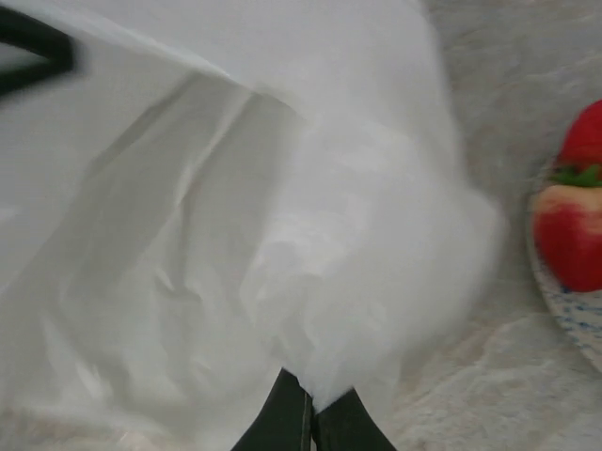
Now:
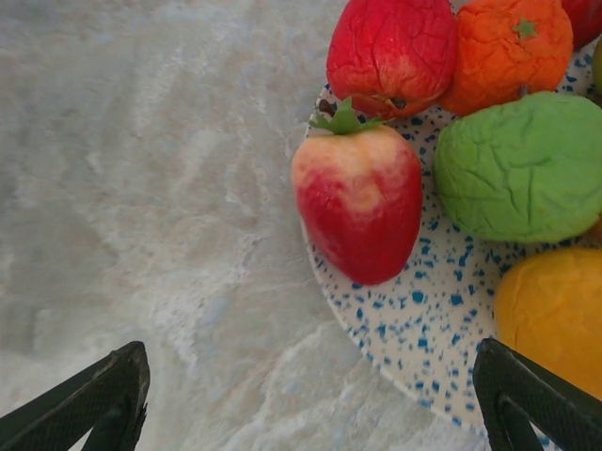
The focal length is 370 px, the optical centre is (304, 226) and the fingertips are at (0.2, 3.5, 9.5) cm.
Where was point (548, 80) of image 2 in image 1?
out of view
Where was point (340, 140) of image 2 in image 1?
[581, 189]
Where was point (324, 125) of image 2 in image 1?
[565, 180]
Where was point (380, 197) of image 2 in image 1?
out of view
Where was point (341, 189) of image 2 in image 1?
[581, 217]
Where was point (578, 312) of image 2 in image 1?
out of view
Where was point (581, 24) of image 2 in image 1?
out of view
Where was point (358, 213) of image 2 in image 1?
[590, 235]
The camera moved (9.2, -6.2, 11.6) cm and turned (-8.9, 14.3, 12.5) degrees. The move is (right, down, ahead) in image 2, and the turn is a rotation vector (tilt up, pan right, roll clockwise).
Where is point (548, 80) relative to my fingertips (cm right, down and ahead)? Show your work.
Same point in image 1: out of view, so can't triangulate
Depth by eye ~ 16.6 cm
Right of the camera ~ 11.2 cm
Down from the camera ~ -6.7 cm
Offset = (right, down, depth) - fingertips = (11.2, -6.7, 16.6) - (0.2, 3.5, 9.5) = (11.0, -10.2, 7.1) cm
Between the fingers? no
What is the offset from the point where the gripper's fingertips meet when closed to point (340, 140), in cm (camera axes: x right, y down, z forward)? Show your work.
Same point in image 1: (581, 189)
Lens distortion: small
With the camera's turn undone = (581, 189) rotated by (8.9, -14.3, -12.5) degrees = (447, 94)
Parallax in x = 447 - 340 = 107 px
Pixels from centre = 447 - 304 = 143 px
Depth = (focal length * move right - pixels from centre * move ahead) / parallax = (370 * 9.2 - 143 * 11.6) / 107 = (3404 - 1658.8) / 107 = 1745.2 / 107 = 16.3 cm
Right of the camera = (x - centre x) * depth / focal length = (340 - 304) * 16.3 / 370 = 1.6 cm
Down from the camera = (y - centre y) * depth / focal length = (140 - 226) * 16.3 / 370 = -3.8 cm
Offset = (right, down, depth) - fingertips = (1.6, -3.8, 16.3) - (0.2, 3.5, 9.5) = (1.4, -7.3, 6.8) cm
Between the fingers? no
